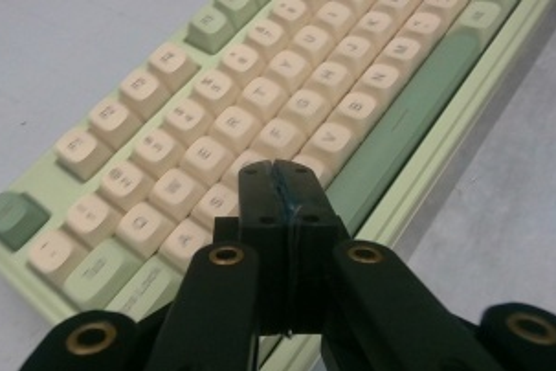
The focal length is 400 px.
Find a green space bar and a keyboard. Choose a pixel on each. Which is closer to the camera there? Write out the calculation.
Green space bar: pixel (360, 184), depth ≈ 14.8 cm
Keyboard: pixel (344, 87), depth ≈ 17.0 cm
Comparison: 14.8 < 17.0
Closer: green space bar
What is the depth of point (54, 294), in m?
0.146
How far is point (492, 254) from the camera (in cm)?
15.6
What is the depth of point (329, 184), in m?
0.153
